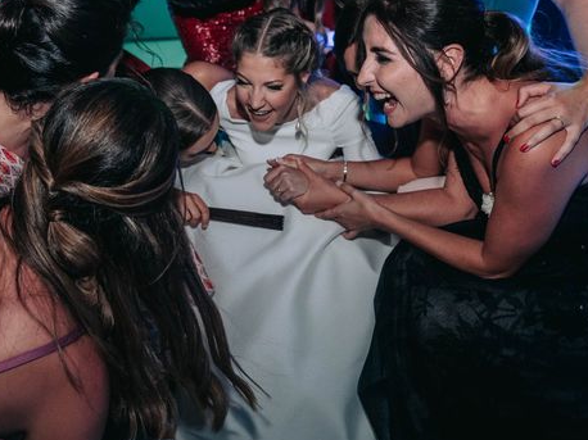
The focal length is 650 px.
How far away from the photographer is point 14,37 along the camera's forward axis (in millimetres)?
1258

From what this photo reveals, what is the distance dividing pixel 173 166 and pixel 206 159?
40.5 inches

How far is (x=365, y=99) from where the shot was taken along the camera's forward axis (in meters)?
2.27

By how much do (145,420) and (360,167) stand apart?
120 cm

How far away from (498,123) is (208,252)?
0.85m

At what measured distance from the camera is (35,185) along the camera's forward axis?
39.8 inches

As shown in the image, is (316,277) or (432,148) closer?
(316,277)

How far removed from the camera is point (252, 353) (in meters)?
1.72

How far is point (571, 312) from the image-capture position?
1566 millimetres

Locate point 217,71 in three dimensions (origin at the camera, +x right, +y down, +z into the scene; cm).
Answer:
(-31, -61, 259)

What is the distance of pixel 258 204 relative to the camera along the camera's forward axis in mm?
1926

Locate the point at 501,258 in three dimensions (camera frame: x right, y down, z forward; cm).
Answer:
(50, 9, 161)

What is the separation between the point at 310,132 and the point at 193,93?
44 cm

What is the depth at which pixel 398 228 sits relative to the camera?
5.84 feet

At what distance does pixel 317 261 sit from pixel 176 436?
0.61m

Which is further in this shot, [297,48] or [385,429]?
[297,48]

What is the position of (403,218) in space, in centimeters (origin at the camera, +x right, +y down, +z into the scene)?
(30, 0, 180)

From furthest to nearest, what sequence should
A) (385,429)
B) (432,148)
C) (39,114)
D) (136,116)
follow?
(432,148)
(385,429)
(39,114)
(136,116)

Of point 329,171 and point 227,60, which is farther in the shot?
point 227,60

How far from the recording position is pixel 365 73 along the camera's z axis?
1.73m

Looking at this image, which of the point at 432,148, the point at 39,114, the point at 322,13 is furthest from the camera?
the point at 322,13

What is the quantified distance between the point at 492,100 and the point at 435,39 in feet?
0.66

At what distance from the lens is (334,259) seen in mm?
1809
